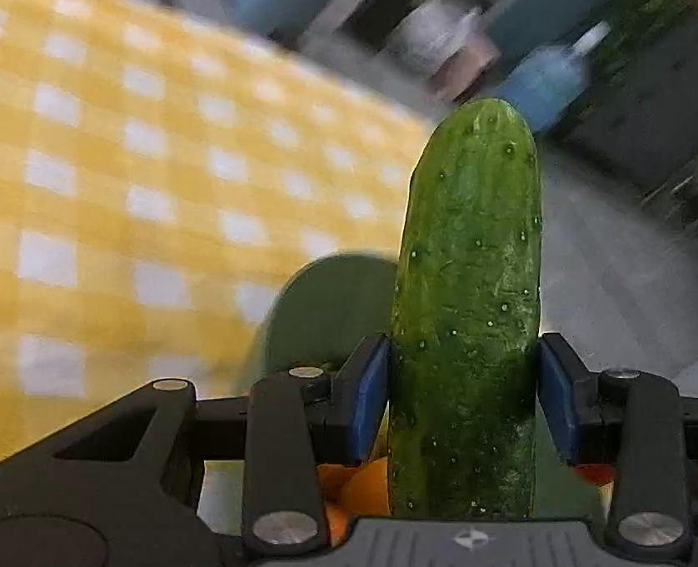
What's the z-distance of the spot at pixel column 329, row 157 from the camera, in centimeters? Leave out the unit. 47.6
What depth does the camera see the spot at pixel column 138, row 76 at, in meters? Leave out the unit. 0.379
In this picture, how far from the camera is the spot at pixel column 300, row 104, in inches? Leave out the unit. 19.7
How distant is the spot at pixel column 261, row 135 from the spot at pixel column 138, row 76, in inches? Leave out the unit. 3.9
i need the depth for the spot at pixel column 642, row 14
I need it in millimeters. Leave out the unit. 2282
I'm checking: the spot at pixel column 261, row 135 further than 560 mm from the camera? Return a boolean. false
